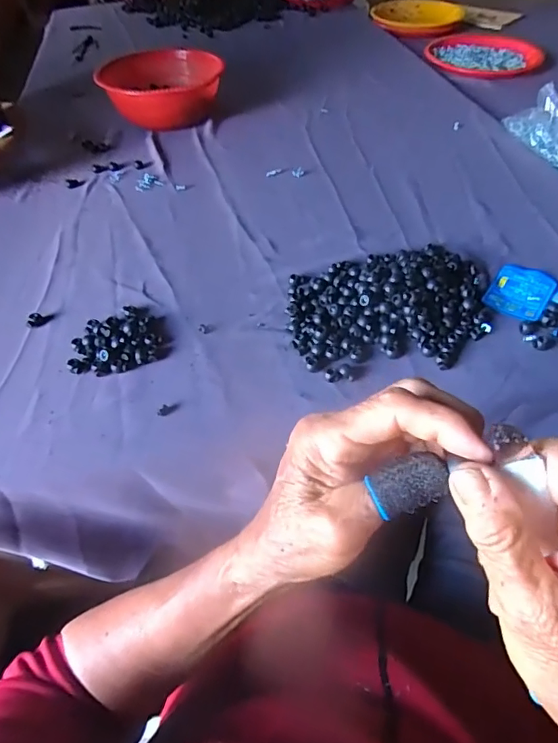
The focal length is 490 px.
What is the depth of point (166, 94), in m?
0.944
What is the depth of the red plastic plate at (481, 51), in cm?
117.1
